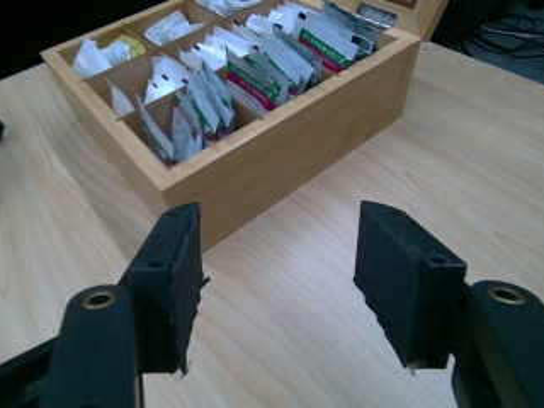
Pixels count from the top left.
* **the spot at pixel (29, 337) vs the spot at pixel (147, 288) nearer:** the spot at pixel (147, 288)
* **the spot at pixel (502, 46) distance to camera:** 161.1 centimeters
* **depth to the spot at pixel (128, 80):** 30.4 centimeters
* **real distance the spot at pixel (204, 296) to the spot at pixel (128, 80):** 19.3 centimeters
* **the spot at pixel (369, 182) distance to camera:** 29.7 centimeters
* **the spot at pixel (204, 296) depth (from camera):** 24.1 centimeters
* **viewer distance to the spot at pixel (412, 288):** 7.5 centimeters
